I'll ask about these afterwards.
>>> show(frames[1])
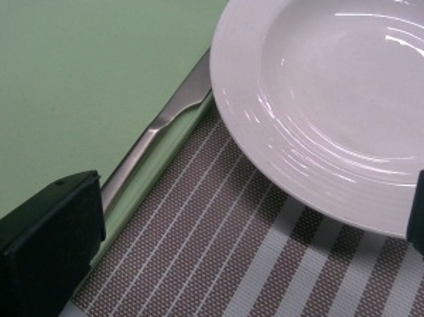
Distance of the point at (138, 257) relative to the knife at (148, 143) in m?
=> 0.071 meters
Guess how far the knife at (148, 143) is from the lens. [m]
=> 0.201 meters
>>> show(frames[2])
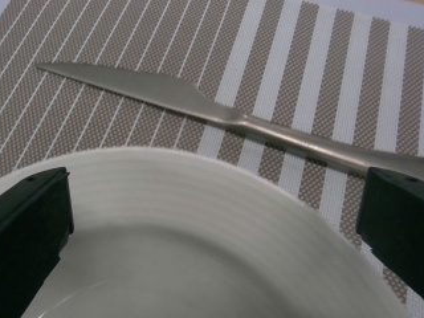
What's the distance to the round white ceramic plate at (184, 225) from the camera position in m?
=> 0.113 meters
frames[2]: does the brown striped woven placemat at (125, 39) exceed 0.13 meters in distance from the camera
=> Yes
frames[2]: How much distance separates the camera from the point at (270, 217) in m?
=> 0.113 meters
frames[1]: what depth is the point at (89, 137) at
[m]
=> 0.211 meters
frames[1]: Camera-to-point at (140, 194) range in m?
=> 0.183 meters
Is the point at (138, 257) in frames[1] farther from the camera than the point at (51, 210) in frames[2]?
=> Yes
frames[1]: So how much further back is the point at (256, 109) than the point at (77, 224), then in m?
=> 0.098 meters
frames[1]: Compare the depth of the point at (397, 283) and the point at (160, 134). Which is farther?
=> The point at (160, 134)
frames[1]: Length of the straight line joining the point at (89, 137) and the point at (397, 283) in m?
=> 0.206 meters
